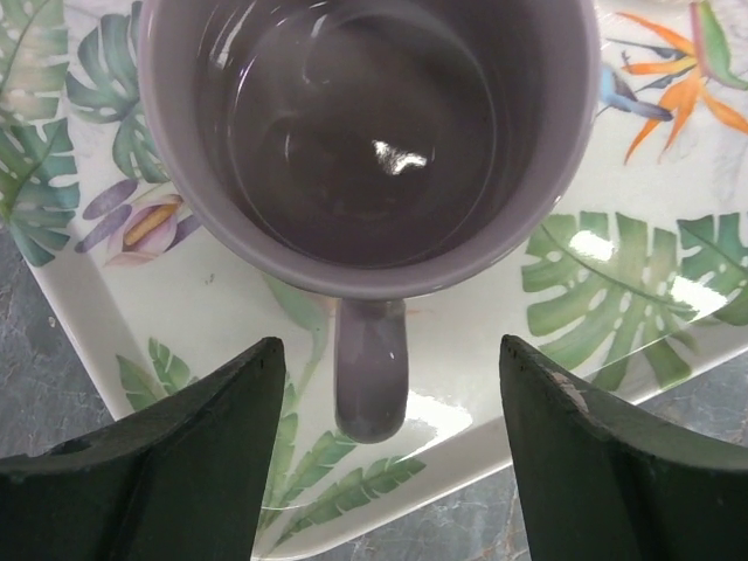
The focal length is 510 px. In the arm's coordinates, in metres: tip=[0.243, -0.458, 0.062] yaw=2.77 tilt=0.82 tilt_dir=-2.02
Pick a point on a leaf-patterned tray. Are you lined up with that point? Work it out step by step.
Leaf-patterned tray: at (710, 239)
Going straight down, the gripper lands at: (389, 345)
Error right in the picture ≈ 0.133 m
Error up in the picture ≈ 0.031 m
Picture right, in the arm's axes = (cos(yaw), sin(yaw)) = (cos(2.77), sin(2.77)) = (-0.932, 0.363)
Picture up, in the arm's axes = (-sin(yaw), cos(yaw)) = (-0.363, -0.932)
Move = error right · picture right + error up · picture up = 0.133 · (-0.932, 0.363) + 0.031 · (-0.363, -0.932) = (-0.135, 0.019) m
New position = tip + move = (0.243, -0.458) + (-0.135, 0.019) = (0.108, -0.439) m
Length of the move = √((-0.135)² + 0.019²) = 0.136 m
Lined up (within 0.02 m)? 0.136 ≥ 0.02, so no
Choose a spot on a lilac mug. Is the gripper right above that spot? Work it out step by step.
Lilac mug: at (368, 125)
Going straight down, the gripper lands at: (389, 345)
Error right in the picture ≈ -0.004 m
Error up in the picture ≈ 0.070 m
Picture right, in the arm's axes = (cos(yaw), sin(yaw)) = (cos(2.77), sin(2.77)) = (-0.932, 0.363)
Picture up, in the arm's axes = (-sin(yaw), cos(yaw)) = (-0.363, -0.932)
Move = error right · picture right + error up · picture up = -0.004 · (-0.932, 0.363) + 0.070 · (-0.363, -0.932) = (-0.022, -0.067) m
New position = tip + move = (0.243, -0.458) + (-0.022, -0.067) = (0.221, -0.525) m
Length of the move = √((-0.022)² + (-0.067)²) = 0.071 m
Lined up (within 0.02 m)? 0.071 ≥ 0.02, so no
